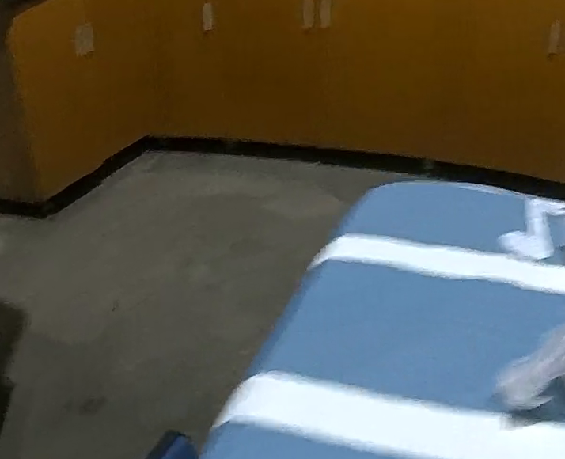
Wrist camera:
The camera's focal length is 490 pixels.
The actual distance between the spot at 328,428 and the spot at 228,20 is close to 5.3 feet.
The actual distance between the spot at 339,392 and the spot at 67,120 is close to 5.3 feet.
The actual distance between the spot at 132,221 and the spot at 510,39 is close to 4.1 feet.
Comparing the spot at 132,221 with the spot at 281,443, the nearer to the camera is the spot at 281,443.
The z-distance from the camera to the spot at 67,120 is 5.1 feet.
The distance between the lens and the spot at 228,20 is 5.1 feet.
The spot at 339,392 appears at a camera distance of 0.7 feet.
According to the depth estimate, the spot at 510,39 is 4.1 feet from the camera.
